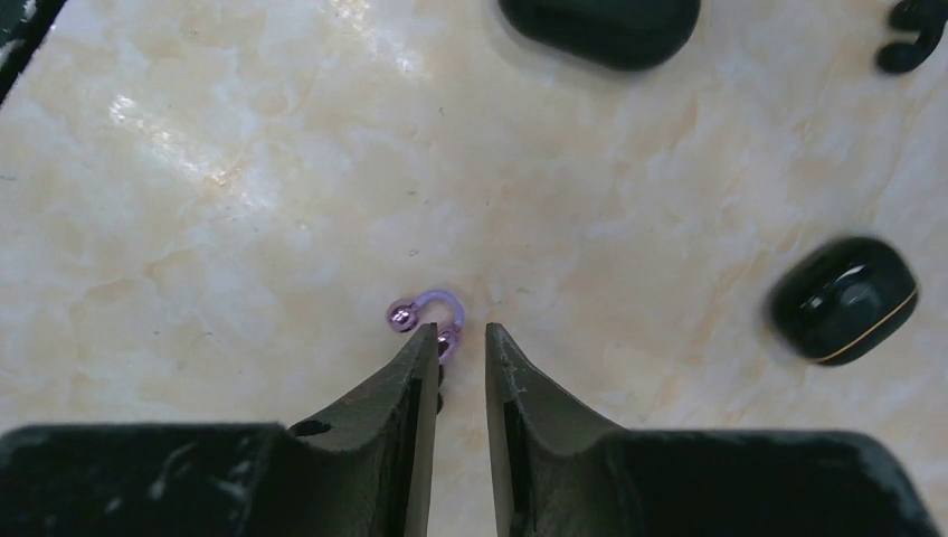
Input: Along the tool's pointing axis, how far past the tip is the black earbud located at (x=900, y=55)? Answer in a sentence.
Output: It's 0.092 meters.
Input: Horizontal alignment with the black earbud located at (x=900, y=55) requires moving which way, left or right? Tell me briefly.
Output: Easy: right.
